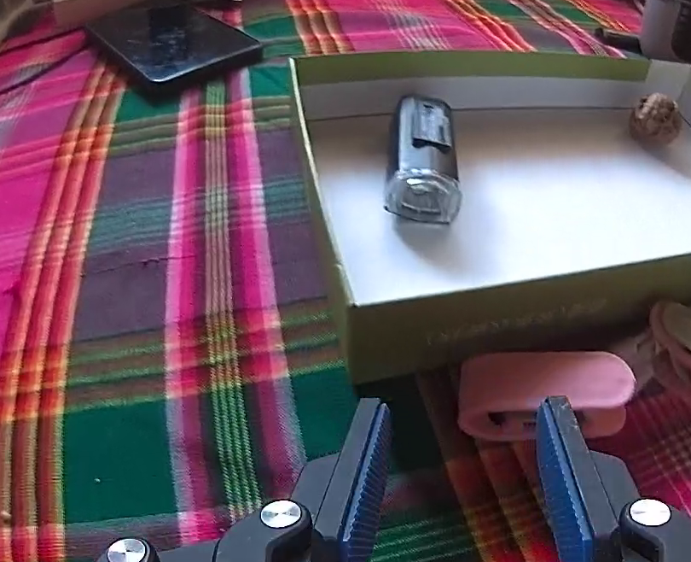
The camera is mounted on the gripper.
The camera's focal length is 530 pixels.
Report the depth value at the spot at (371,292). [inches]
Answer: About 6.8 in
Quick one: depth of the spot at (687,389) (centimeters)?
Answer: About 13.7 cm
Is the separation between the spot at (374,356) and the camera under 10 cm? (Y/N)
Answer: N
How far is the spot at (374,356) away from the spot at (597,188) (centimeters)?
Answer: About 14.2 cm
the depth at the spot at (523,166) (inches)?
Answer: About 8.8 in
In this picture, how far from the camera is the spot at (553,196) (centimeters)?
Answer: About 21.0 cm
